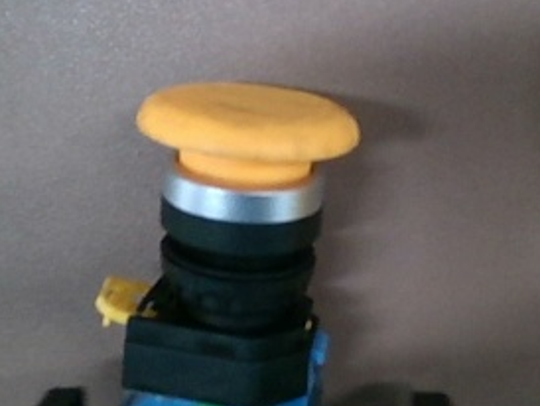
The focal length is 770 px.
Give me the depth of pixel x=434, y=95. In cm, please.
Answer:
14.7
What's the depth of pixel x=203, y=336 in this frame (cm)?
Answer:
13.7
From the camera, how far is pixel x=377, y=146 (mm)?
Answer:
151
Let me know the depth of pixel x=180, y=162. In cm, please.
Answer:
13.5
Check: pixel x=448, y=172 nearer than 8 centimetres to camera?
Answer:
No
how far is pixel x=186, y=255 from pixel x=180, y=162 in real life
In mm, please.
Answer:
17
